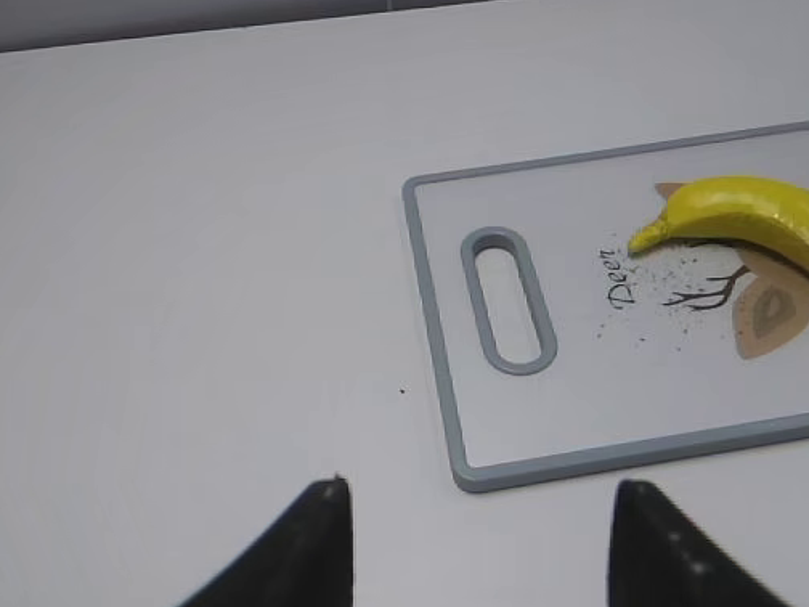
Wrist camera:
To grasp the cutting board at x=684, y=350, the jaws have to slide right.
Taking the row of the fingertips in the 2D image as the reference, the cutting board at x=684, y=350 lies above it.
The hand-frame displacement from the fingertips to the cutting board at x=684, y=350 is 11.1 cm right, 8.3 cm down and 28.5 cm forward.
